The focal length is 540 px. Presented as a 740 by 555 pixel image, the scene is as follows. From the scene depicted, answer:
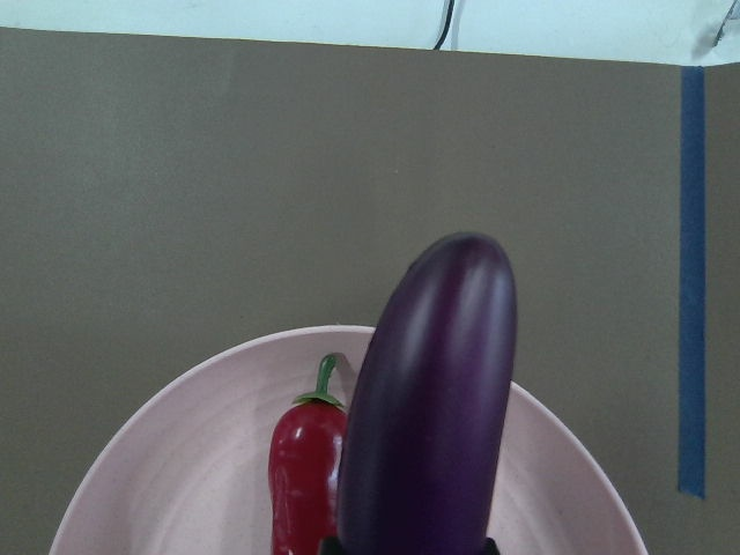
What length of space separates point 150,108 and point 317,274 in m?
0.132

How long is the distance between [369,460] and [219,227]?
0.179 metres

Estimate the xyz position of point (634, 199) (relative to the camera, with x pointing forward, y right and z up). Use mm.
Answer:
(243, 119, 37)

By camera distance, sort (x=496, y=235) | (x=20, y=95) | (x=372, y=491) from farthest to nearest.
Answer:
1. (x=20, y=95)
2. (x=496, y=235)
3. (x=372, y=491)

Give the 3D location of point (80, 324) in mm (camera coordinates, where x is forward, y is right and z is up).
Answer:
(259, -140, -21)

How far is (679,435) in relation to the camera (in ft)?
0.709

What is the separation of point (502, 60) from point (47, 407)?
0.901 ft

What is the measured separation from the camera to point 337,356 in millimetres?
221

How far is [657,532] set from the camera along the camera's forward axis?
208mm

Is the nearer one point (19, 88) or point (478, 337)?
point (478, 337)

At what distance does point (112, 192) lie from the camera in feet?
0.902

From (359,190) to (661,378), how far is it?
0.513ft

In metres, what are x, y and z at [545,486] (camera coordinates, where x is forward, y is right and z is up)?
(0.205, 0.066, -0.078)

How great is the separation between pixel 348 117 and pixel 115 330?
0.503 ft

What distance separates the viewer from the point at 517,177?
0.827 feet

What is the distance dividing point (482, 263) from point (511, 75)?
0.164 meters

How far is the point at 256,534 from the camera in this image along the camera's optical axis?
22.0cm

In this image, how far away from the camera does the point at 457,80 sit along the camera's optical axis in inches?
10.58

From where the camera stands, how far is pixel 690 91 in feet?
0.830

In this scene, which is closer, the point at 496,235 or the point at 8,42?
the point at 496,235

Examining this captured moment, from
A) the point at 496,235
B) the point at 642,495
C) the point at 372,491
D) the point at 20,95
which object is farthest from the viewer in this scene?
the point at 20,95

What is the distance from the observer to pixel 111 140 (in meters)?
0.283
